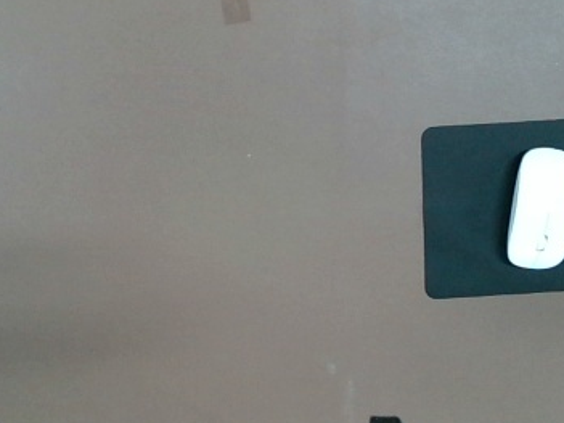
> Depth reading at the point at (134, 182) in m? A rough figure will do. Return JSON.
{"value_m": 0.57}
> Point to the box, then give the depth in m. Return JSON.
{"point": null, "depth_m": null}
